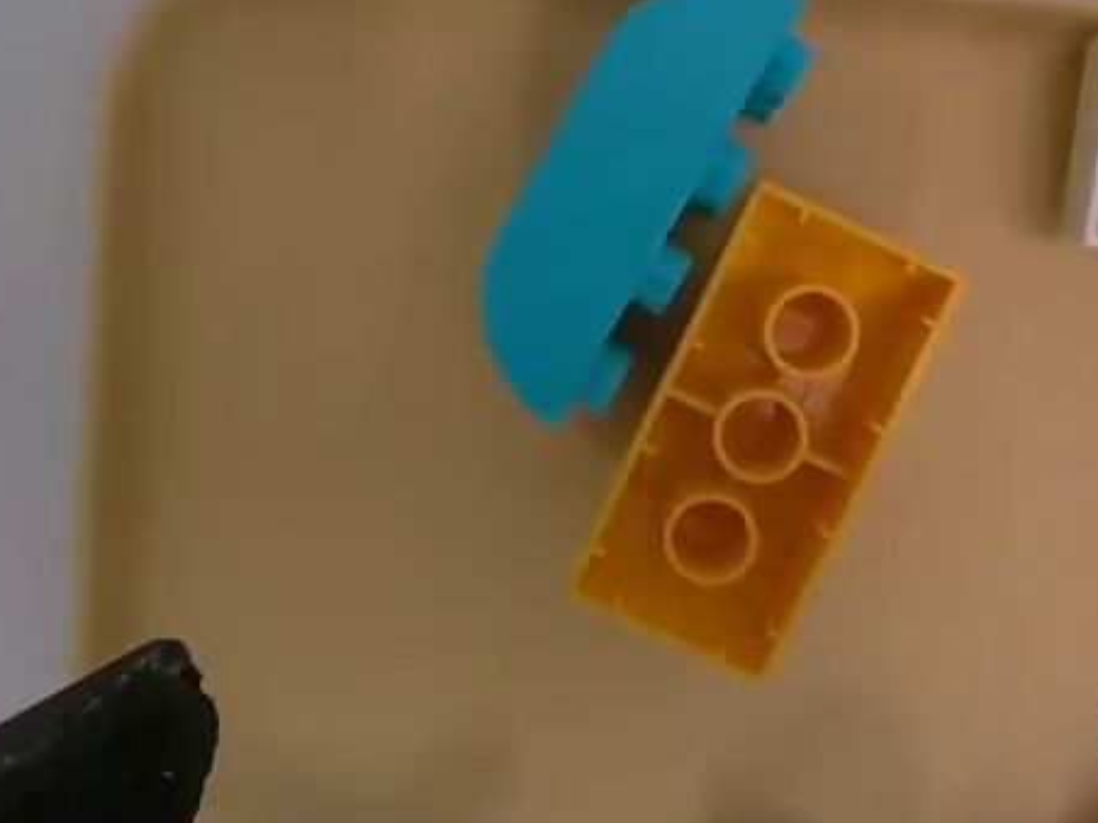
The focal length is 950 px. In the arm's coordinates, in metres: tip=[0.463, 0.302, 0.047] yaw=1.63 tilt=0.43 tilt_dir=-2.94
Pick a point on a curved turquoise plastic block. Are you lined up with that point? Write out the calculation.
Curved turquoise plastic block: at (617, 198)
Going straight down, the gripper lands at: (673, 581)
Error right in the image ≈ -0.007 m
Error up in the image ≈ 0.053 m
Image right, in the arm's axes = (cos(yaw), sin(yaw)) = (cos(1.63), sin(1.63)) = (-0.059, 0.998)
Image up, in the arm's axes = (-sin(yaw), cos(yaw)) = (-0.998, -0.059)
Move = error right × image right + error up × image up = -0.007 × (-0.059, 0.998) + 0.053 × (-0.998, -0.059) = (-0.052, -0.010) m
Goal = tip + move = (0.463, 0.302) + (-0.052, -0.010) = (0.411, 0.292) m
Length of the move = √((-0.052)² + (-0.010)²) = 0.053 m
Lined up (within 0.02 m)? 0.053 ≥ 0.02, so no
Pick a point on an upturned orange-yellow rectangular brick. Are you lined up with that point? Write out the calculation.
Upturned orange-yellow rectangular brick: at (763, 439)
Going straight down, the gripper lands at: (673, 581)
Error right in the image ≈ 0.013 m
Error up in the image ≈ 0.020 m
Image right, in the arm's axes = (cos(yaw), sin(yaw)) = (cos(1.63), sin(1.63)) = (-0.059, 0.998)
Image up, in the arm's axes = (-sin(yaw), cos(yaw)) = (-0.998, -0.059)
Move = error right × image right + error up × image up = 0.013 × (-0.059, 0.998) + 0.020 × (-0.998, -0.059) = (-0.021, 0.012) m
Goal = tip + move = (0.463, 0.302) + (-0.021, 0.012) = (0.442, 0.314) m
Length of the move = √((-0.021)² + 0.012²) = 0.024 m
Lined up (within 0.02 m)? 0.024 ≥ 0.02, so no
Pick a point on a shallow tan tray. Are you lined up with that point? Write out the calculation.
Shallow tan tray: at (339, 393)
Going straight down, the gripper lands at: (673, 581)
Error right in the image ≈ -0.057 m
Error up in the image ≈ 0.026 m
Image right, in the arm's axes = (cos(yaw), sin(yaw)) = (cos(1.63), sin(1.63)) = (-0.059, 0.998)
Image up, in the arm's axes = (-sin(yaw), cos(yaw)) = (-0.998, -0.059)
Move = error right × image right + error up × image up = -0.057 × (-0.059, 0.998) + 0.026 × (-0.998, -0.059) = (-0.023, -0.058) m
Goal = tip + move = (0.463, 0.302) + (-0.023, -0.058) = (0.440, 0.244) m
Length of the move = √((-0.023)² + (-0.058)²) = 0.062 m
Lined up (within 0.02 m)? 0.062 ≥ 0.02, so no
